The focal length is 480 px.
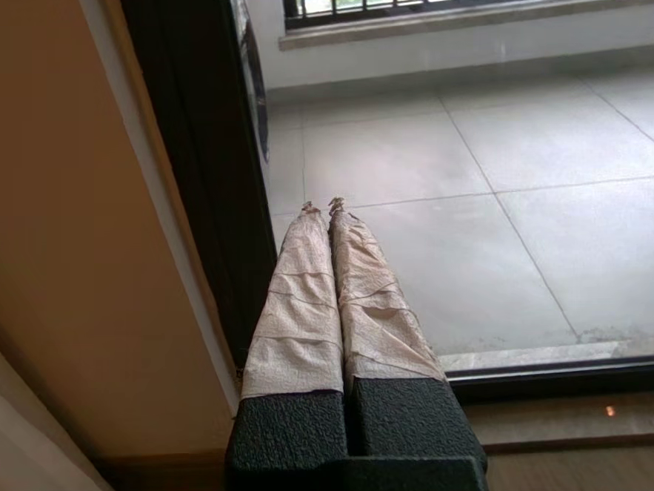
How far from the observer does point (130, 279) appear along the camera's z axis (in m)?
0.73

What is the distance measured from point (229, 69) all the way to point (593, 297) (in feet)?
4.26

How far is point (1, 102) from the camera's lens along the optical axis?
532mm

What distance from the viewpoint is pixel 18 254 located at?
718 millimetres

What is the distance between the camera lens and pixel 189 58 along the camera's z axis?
595mm

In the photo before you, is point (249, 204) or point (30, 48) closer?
point (30, 48)

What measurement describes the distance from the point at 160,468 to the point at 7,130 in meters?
0.97

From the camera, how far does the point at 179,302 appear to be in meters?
0.77

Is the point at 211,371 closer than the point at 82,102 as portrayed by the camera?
No

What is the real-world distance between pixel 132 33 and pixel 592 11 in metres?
2.49

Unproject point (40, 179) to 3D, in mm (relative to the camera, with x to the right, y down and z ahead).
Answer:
(-379, -88, 607)

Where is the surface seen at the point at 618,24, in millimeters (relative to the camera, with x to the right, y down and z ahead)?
(1385, -1054, 2436)

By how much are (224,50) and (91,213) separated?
0.935ft

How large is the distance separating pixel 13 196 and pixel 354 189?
58.07 inches

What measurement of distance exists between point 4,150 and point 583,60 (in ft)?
8.84

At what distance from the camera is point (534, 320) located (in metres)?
1.43

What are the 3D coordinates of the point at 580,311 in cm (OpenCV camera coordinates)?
(71.8, 18.8, 143.7)

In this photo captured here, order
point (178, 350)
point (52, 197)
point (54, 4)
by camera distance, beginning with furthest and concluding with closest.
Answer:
1. point (178, 350)
2. point (52, 197)
3. point (54, 4)

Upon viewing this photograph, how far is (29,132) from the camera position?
558mm

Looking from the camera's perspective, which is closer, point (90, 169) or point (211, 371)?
point (90, 169)

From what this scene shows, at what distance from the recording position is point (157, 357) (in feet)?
2.91

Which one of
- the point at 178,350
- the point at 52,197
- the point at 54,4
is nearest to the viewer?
the point at 54,4

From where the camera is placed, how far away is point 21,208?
0.65 m
